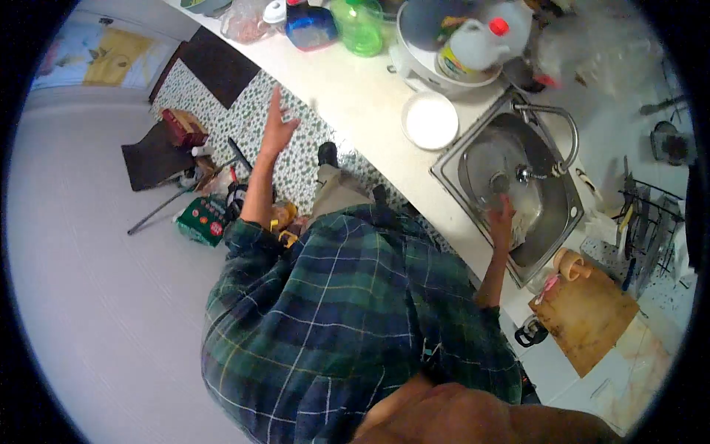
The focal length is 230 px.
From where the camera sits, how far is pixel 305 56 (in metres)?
0.512

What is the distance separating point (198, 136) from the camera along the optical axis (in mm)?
1167

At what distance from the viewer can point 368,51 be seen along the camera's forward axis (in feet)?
1.565

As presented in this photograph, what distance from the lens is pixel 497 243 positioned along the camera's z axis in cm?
47.1

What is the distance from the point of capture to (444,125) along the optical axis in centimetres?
47.8

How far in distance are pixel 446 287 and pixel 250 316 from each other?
0.251 m

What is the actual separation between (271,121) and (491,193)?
0.765m

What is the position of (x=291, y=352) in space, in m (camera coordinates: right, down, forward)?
(-0.057, 0.120, 0.169)

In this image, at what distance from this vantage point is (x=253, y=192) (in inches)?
15.12

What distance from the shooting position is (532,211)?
0.719 metres

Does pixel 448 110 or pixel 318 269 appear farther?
pixel 448 110

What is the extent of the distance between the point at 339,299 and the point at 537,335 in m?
0.888

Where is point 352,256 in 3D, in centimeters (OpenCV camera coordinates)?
(-0.6, 5.1, 28.7)

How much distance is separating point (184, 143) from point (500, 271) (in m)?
1.615

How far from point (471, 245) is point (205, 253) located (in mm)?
1051

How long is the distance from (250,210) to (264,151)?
0.370 feet

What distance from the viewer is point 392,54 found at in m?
0.437

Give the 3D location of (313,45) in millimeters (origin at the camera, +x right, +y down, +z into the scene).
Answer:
(-118, -468, 492)

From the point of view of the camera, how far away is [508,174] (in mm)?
712
